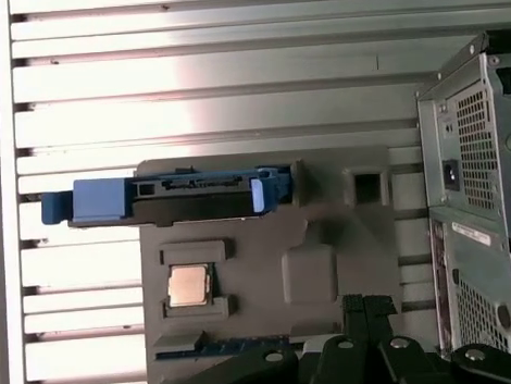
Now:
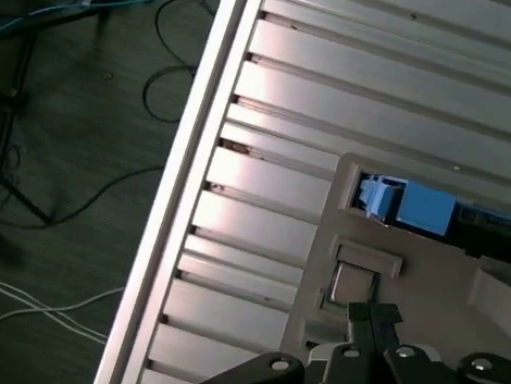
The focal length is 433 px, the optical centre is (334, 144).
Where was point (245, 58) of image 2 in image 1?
[16, 110]
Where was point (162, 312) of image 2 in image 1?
[27, 380]
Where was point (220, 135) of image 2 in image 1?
[19, 192]
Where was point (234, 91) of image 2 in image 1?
[17, 146]
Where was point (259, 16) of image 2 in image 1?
[14, 65]
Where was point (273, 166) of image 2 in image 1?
hidden
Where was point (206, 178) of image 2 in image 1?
[21, 238]
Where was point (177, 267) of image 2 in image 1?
[25, 331]
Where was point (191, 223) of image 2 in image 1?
[23, 285]
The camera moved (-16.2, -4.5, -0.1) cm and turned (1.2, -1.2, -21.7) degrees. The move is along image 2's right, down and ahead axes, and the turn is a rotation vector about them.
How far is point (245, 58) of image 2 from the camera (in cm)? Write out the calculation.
Match in image 1: (16, 110)
Lens distortion: too large to triangulate
Depth ≈ 38.5 cm
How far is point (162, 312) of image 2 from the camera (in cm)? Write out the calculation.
Match in image 1: (27, 380)
Lens distortion: small
Without the rotation = (27, 380) rotated by (-1.2, 1.2, 21.7) degrees = (-28, 259)
Parallax in x = -28 - 162 = -190 px
Pixels from centre = -28 - 334 = -362 px
Depth = (focal length · move right - pixels from centre · move ahead) / parallax = (433 · (-16.2) - (-362) · (-0.1)) / (-190) = (-7014.6 - 36.2) / (-190) = -7050.8 / (-190) = 37.1 cm
